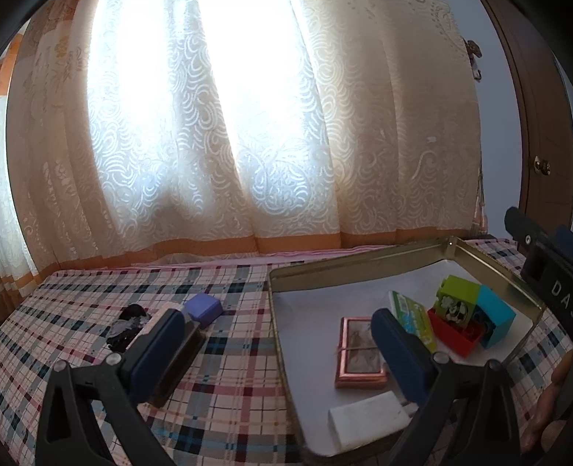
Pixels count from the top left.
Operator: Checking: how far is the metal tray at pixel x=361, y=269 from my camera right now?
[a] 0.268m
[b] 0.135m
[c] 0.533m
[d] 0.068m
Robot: a
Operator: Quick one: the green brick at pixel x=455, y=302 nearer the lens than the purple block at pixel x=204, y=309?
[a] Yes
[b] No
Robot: a
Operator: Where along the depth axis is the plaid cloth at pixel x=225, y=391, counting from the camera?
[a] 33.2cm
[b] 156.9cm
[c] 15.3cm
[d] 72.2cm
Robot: c
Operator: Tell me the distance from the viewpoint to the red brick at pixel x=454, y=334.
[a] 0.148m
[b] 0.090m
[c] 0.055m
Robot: a
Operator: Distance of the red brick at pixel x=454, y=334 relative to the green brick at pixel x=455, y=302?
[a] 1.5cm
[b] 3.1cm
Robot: b
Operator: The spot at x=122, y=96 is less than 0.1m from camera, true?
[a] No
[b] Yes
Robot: a
